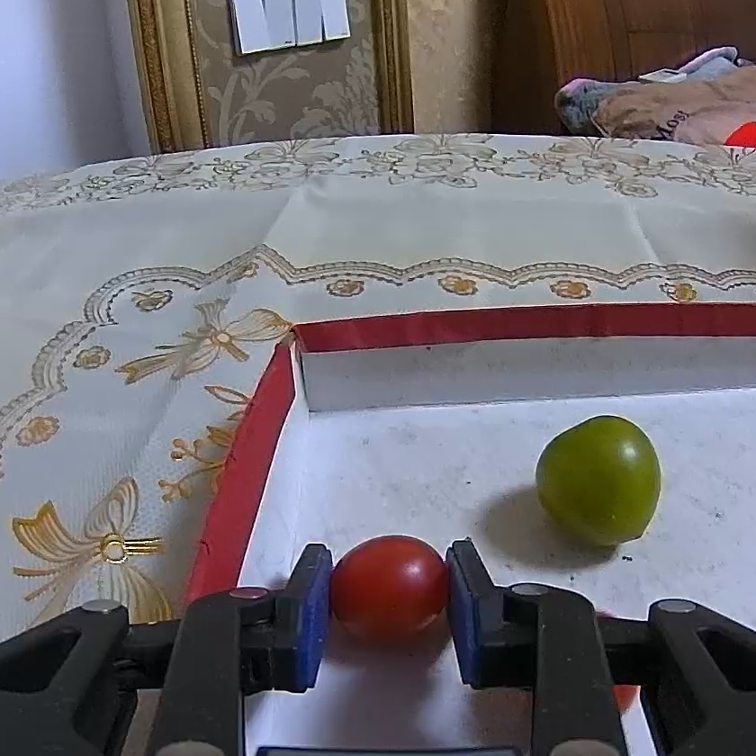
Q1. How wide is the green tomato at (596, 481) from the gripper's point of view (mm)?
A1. about 34 mm

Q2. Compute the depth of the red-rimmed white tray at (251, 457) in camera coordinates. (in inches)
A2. about 6.9 in

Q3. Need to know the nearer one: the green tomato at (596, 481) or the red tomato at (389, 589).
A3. the red tomato

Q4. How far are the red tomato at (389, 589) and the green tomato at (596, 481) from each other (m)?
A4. about 0.064 m

